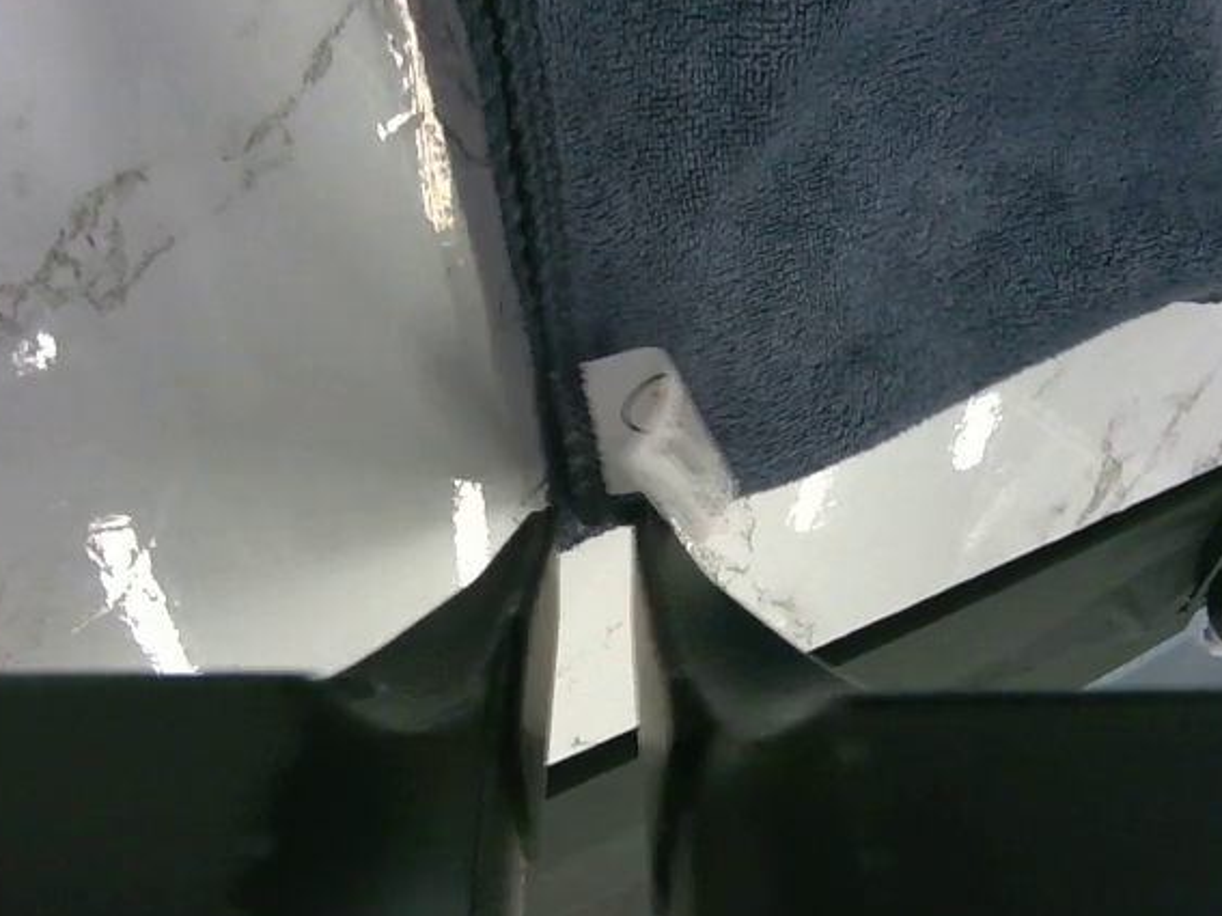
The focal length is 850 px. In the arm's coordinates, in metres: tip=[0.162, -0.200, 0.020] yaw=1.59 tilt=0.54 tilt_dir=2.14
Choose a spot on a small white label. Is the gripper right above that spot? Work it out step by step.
Small white label: at (658, 449)
Spot straight below the gripper: (584, 521)
Gap right in the picture ~ 0.012 m
Gap up in the picture ~ 0.015 m
Picture right, in the arm's axes = (cos(yaw), sin(yaw)) = (cos(1.59), sin(1.59)) = (-0.019, 1.000)
Picture up, in the arm's axes = (-sin(yaw), cos(yaw)) = (-1.000, -0.019)
Move = gap right * picture right + gap up * picture up = 0.012 * (-0.019, 1.000) + 0.015 * (-1.000, -0.019) = (-0.015, 0.012) m
Goal = tip + move = (0.162, -0.200) + (-0.015, 0.012) = (0.147, -0.188) m
Distance to move = sqrt((-0.015)**2 + 0.012**2) = 0.019 m
Lined up (within 0.02 m)? 0.019 < 0.02, so yes
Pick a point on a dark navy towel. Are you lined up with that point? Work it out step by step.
Dark navy towel: at (858, 158)
Spot straight below the gripper: (584, 521)
Gap right in the picture ~ 0.053 m
Gap up in the picture ~ 0.057 m
Picture right, in the arm's axes = (cos(yaw), sin(yaw)) = (cos(1.59), sin(1.59)) = (-0.019, 1.000)
Picture up, in the arm's axes = (-sin(yaw), cos(yaw)) = (-1.000, -0.019)
Move = gap right * picture right + gap up * picture up = 0.053 * (-0.019, 1.000) + 0.057 * (-1.000, -0.019) = (-0.058, 0.052) m
Goal = tip + move = (0.162, -0.200) + (-0.058, 0.052) = (0.104, -0.148) m
Distance to move = sqrt((-0.058)**2 + 0.052**2) = 0.078 m
Lined up (within 0.02 m)? 0.078 >= 0.02, so no
